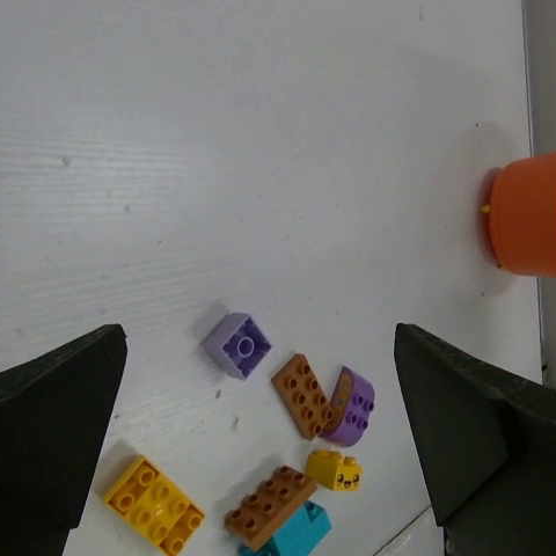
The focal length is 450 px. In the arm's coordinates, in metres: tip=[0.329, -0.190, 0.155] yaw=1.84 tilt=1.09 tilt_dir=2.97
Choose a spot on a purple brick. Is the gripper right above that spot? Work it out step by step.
Purple brick: pixel (236, 344)
Where the gripper would land: (106, 321)
Offset right in the image ~ 0.077 m
Offset up in the image ~ -0.017 m
Image right, in the arm's axes = (cos(yaw), sin(yaw)) = (cos(1.84), sin(1.84)) = (-0.266, 0.964)
Image up, in the arm's axes = (-sin(yaw), cos(yaw)) = (-0.964, -0.266)
Move = offset right * image right + offset up * image up = 0.077 * (-0.266, 0.964) + (-0.017) * (-0.964, -0.266) = (-0.004, 0.079) m
Goal = tip + move = (0.329, -0.190) + (-0.004, 0.079) = (0.325, -0.111) m
Length of the move = sqrt((-0.004)**2 + 0.079**2) = 0.079 m
Lined up (within 0.02 m)? 0.079 >= 0.02, so no
